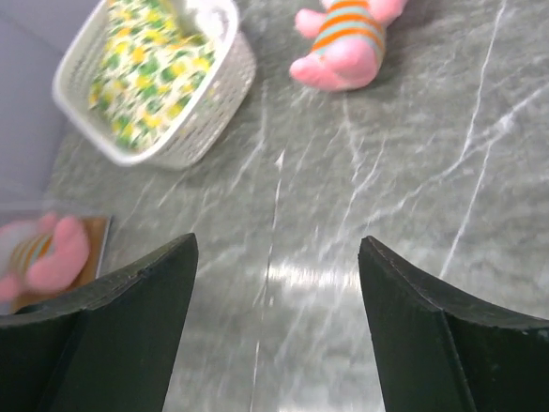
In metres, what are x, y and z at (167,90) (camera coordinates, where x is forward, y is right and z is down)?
(0.489, -0.141, -0.153)

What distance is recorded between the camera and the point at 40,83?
0.72 metres

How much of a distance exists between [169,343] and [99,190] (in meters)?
0.55

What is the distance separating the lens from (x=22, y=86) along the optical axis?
27.42 inches

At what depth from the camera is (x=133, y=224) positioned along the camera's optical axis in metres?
0.54

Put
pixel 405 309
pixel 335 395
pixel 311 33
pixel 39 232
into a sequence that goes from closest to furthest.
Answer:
pixel 405 309, pixel 335 395, pixel 311 33, pixel 39 232

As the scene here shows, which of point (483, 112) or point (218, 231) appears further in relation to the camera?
point (218, 231)

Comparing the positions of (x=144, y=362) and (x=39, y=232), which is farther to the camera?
(x=39, y=232)

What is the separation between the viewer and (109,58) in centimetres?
52.8

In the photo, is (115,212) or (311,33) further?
(115,212)

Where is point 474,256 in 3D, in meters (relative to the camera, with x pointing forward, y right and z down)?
(0.304, 0.169, 0.043)

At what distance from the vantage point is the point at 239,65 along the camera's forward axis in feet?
1.48

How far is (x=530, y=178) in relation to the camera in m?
0.30

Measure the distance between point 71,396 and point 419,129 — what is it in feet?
1.18

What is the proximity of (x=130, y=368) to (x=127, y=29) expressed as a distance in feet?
1.82

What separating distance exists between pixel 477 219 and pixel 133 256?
1.401 ft

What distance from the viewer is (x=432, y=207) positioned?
333 mm

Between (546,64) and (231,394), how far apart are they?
437 mm

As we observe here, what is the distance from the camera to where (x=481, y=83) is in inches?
13.45

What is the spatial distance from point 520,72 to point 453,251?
17.8 cm

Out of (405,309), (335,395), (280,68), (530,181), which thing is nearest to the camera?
(405,309)

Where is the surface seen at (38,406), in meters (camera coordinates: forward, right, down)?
(0.065, -0.040, 0.034)

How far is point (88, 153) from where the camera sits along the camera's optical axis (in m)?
0.66
